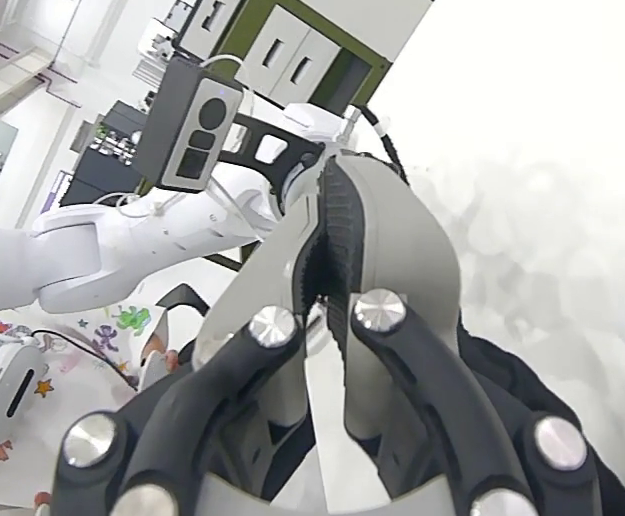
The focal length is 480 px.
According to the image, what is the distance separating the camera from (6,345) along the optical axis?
2.674 ft

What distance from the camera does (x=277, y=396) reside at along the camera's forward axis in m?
0.09

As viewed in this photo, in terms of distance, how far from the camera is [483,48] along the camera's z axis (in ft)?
1.42

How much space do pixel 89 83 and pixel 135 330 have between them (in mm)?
5910

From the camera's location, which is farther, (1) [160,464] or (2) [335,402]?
(2) [335,402]

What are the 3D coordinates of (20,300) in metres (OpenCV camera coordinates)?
(-0.295, 0.041, 0.505)

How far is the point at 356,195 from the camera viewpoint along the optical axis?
4.36 inches

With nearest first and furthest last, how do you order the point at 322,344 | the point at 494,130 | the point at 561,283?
1. the point at 561,283
2. the point at 494,130
3. the point at 322,344

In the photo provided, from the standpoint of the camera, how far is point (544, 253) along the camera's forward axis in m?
0.30

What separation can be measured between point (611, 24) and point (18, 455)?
3.042ft

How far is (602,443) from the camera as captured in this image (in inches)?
9.39

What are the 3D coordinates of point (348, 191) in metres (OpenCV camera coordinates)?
(0.008, -0.016, 0.114)

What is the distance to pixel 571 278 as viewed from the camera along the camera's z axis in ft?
0.92

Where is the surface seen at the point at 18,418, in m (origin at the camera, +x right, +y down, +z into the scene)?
(-0.453, 0.245, 0.786)

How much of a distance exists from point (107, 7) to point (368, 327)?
6.61 m

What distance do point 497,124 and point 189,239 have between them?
0.964 feet

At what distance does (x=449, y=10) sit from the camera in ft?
1.70

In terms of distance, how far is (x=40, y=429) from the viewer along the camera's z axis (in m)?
0.79

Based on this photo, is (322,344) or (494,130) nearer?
(494,130)

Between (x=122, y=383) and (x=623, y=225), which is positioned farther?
(x=122, y=383)

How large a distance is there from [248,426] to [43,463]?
847 millimetres

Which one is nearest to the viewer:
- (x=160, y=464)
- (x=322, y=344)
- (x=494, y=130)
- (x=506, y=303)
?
(x=160, y=464)
